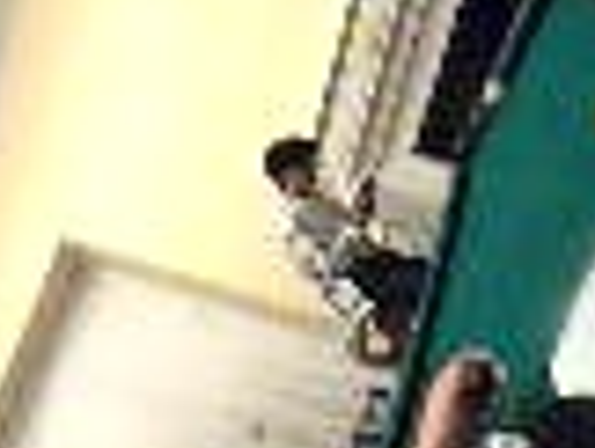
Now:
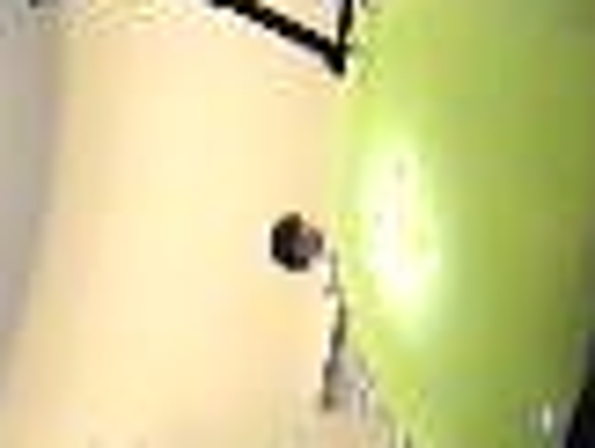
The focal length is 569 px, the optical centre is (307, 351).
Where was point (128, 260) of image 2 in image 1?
[101, 48]
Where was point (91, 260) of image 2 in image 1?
[62, 49]
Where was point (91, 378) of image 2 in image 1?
[62, 171]
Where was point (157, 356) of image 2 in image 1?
[131, 147]
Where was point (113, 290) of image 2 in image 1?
[85, 79]
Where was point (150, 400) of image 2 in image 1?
[123, 193]
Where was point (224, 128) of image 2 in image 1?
out of view
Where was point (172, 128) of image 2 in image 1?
out of view
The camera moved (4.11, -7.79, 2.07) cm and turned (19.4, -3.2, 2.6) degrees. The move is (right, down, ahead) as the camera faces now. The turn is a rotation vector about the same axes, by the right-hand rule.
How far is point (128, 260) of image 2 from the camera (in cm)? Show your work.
In image 1: (101, 48)
Lens distortion: too large to triangulate
Depth by eye: about 404.2 cm
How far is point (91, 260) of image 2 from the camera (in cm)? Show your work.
In image 1: (62, 49)
Lens distortion: too large to triangulate
Depth by eye: about 407.6 cm
